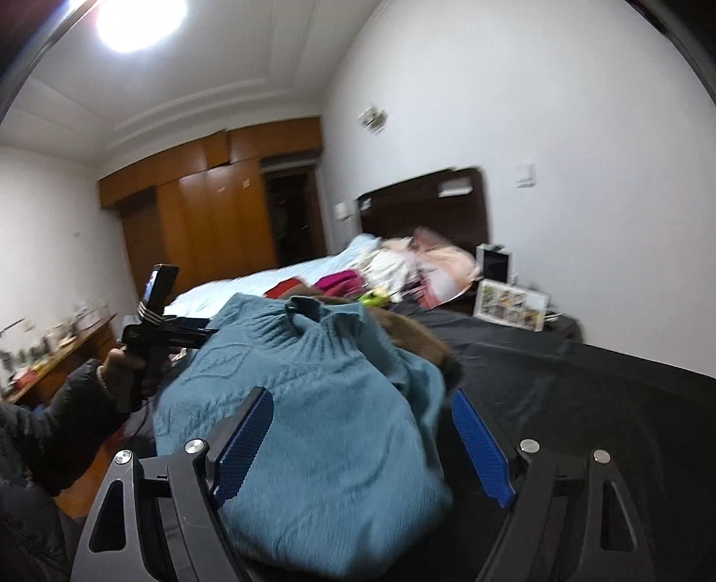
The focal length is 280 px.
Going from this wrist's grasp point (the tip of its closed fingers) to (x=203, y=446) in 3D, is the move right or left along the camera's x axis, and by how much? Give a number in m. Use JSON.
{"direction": "left", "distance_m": 0.051}

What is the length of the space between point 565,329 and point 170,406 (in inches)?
42.74

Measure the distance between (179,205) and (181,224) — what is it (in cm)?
27.9

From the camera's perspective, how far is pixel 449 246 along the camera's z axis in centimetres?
137.7

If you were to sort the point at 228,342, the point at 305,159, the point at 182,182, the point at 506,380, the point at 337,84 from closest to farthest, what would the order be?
the point at 228,342, the point at 506,380, the point at 337,84, the point at 182,182, the point at 305,159

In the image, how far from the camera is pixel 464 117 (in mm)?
1049

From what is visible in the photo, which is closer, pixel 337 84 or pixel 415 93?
pixel 415 93

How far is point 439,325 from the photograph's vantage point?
552mm

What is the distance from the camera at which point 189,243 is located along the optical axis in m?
3.08

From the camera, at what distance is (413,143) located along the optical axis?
60.64 inches

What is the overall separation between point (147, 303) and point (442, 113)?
1598mm

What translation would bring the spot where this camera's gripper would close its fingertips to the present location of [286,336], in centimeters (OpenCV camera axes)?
(-8.1, -1.2, 14.9)

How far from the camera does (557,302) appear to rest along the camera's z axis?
0.91 meters

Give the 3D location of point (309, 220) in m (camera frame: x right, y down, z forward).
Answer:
(-0.872, -1.542, 4.341)

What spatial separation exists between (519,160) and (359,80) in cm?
194.1

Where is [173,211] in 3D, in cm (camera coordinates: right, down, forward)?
(-258.7, -139.8, 289.4)

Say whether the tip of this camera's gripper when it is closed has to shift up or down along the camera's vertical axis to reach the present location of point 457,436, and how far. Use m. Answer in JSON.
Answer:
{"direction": "down", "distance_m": 0.103}

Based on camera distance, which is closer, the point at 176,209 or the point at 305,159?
the point at 176,209

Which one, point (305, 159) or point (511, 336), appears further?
point (305, 159)

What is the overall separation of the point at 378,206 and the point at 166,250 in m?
2.92

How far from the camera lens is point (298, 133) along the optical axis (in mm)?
3236

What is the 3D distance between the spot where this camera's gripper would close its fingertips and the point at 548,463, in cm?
9.0

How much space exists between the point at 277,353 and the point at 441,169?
1.53 meters

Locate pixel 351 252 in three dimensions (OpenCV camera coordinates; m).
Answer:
(-0.073, -0.428, 1.894)

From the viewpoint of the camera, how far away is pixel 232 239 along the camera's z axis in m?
3.29

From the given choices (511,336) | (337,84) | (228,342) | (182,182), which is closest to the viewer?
(228,342)

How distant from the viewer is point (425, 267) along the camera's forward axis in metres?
1.47
